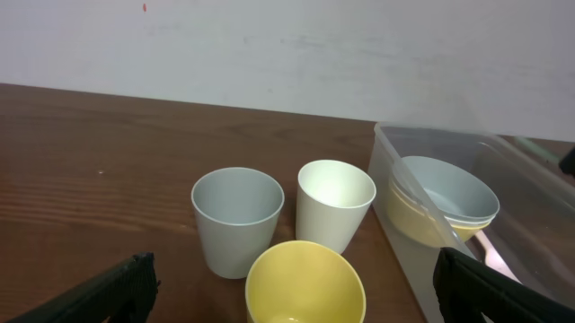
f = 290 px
To move the container at 530,231 farther from the frame's centre, would a right or left pan of the camera help? Left
Would a gripper entering from the right border of the photo reach the container at 530,231 sooner than one entering from the left border? Yes
